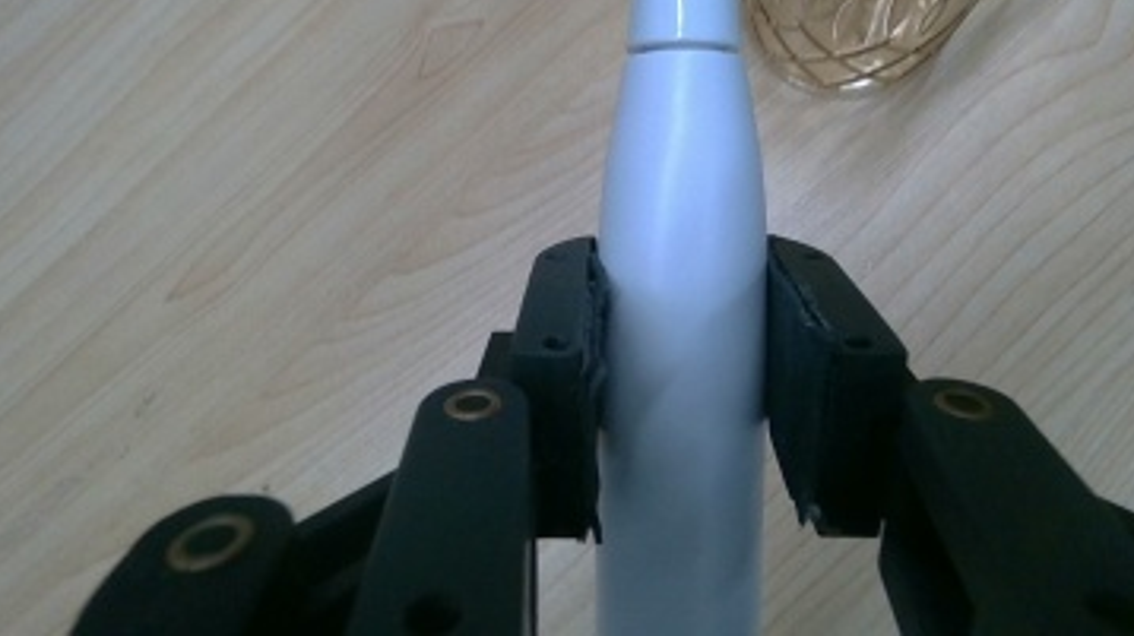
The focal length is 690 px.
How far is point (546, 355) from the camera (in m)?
0.074
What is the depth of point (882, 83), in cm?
22.3
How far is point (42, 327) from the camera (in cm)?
26.2
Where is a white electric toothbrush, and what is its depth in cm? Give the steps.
Position in the image: (685, 210)
Edges: (603, 256), (764, 256)
Span in pixels = 764 - 603 = 161 px
True span ≈ 2.2 cm
Distance from the camera = focal length * true span / span in pixels = 690 * 2.2 / 161 = 9.4 cm
